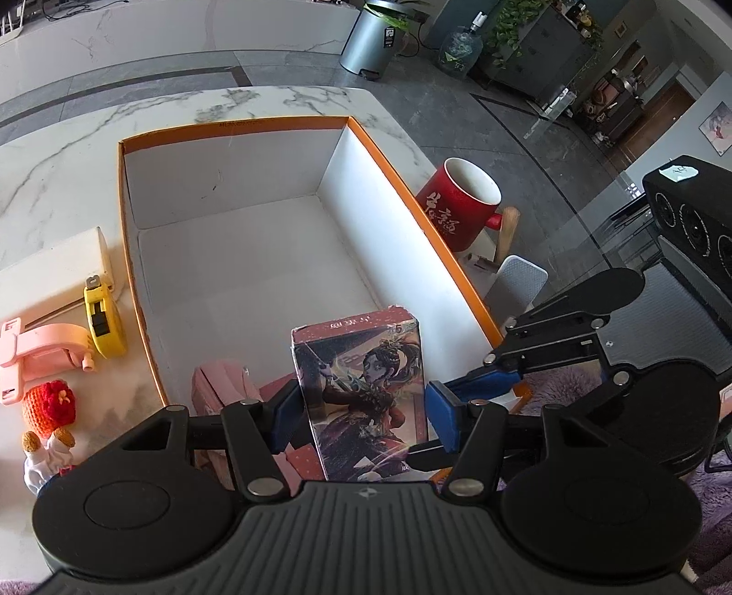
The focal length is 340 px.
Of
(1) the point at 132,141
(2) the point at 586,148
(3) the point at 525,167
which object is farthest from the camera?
(2) the point at 586,148

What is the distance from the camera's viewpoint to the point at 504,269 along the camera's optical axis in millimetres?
329

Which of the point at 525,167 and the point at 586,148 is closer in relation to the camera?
the point at 525,167

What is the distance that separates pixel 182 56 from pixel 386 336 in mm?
1594

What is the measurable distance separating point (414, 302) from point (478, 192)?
18.1 centimetres

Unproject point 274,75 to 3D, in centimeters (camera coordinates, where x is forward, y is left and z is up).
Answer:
(109.0, 39.7, 92.0)

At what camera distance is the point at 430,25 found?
1540mm

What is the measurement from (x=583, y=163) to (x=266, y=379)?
307.1 centimetres

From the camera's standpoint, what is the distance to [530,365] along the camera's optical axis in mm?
171

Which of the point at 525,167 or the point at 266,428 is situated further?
the point at 525,167

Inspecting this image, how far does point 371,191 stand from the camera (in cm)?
27.7

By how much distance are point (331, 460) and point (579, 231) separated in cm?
195.6

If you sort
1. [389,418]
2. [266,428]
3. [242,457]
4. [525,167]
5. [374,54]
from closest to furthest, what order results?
[242,457]
[266,428]
[389,418]
[374,54]
[525,167]

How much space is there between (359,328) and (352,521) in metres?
0.076

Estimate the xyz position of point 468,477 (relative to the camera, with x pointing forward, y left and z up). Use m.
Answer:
(0.062, -0.020, -0.036)

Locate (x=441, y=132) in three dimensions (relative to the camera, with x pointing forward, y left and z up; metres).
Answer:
(1.365, -0.312, 0.770)

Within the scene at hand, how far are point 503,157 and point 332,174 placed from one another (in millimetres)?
1557

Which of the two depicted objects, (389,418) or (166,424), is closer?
(166,424)

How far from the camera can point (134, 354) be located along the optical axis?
0.720 ft

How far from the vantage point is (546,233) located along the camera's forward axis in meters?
1.382

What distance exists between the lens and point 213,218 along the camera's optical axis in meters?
0.290

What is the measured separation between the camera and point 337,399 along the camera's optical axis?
12.2 cm

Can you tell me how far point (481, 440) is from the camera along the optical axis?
75 mm
